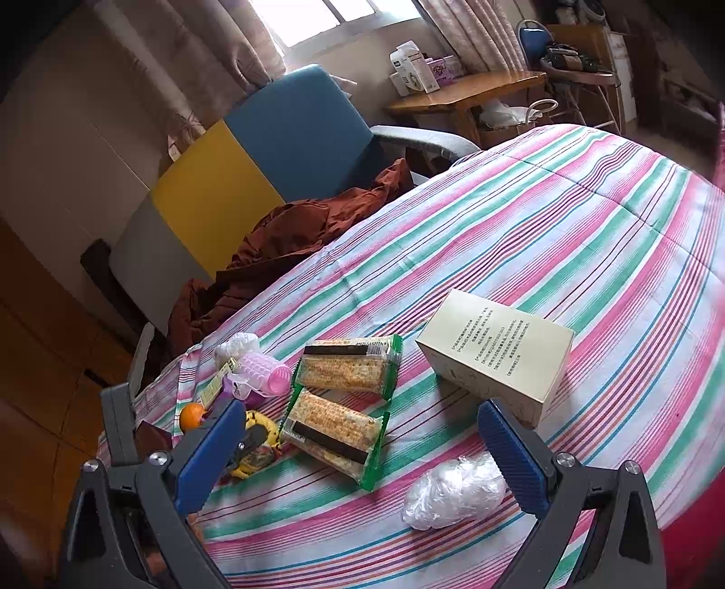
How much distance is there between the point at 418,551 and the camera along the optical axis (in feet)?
0.444

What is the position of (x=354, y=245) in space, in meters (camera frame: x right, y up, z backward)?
(-0.009, 0.102, -0.391)

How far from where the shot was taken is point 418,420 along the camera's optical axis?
7.96 inches

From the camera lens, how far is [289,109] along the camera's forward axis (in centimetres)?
69.9

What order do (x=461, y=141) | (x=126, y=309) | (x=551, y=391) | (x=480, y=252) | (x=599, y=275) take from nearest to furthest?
(x=551, y=391) < (x=599, y=275) < (x=480, y=252) < (x=461, y=141) < (x=126, y=309)

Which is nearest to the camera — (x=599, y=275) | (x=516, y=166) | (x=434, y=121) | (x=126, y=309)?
(x=599, y=275)

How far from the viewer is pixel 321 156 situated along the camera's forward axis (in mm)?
792

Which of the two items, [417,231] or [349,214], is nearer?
[417,231]

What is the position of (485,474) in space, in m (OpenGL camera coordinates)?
(0.071, -0.090, -0.130)

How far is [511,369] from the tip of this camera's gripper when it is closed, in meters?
0.085

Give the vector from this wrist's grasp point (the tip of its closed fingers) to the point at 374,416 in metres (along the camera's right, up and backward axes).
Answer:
(0.010, -0.047, -0.094)

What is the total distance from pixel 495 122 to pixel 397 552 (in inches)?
42.44

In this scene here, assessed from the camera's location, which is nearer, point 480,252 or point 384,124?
point 480,252

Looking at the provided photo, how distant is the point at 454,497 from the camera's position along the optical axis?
0.125 metres

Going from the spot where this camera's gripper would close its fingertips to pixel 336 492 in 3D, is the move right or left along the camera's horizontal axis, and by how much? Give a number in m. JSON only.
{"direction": "left", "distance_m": 0.021}

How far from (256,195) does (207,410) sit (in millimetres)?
745

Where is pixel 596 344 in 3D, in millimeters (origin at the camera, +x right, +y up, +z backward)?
(181, -21, -156)

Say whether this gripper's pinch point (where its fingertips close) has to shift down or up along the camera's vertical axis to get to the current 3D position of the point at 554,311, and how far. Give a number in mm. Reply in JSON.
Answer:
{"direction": "up", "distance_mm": 41}

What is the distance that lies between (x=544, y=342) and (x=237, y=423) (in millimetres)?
163

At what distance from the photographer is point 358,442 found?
0.637 feet

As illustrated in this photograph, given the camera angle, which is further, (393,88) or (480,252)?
(393,88)

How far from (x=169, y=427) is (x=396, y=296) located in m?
0.424

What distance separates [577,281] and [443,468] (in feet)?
0.641

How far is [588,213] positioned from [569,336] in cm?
20.9

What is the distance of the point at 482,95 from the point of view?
0.579 metres

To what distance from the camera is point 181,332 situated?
1.869ft

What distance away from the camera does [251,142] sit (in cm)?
72.3
